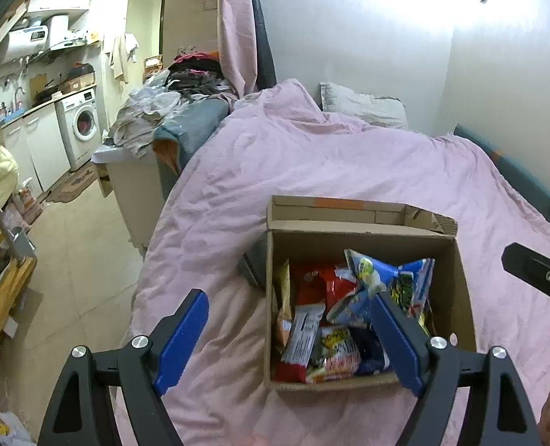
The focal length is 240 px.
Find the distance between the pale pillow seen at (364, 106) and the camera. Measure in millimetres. 1350 millimetres
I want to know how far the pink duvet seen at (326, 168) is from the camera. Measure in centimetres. 74.0 centimetres
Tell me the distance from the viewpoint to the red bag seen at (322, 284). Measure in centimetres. 30.4 centimetres
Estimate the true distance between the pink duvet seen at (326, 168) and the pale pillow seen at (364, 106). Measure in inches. 37.3 inches
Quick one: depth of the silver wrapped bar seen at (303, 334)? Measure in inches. 9.9 inches
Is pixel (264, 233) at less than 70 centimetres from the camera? yes
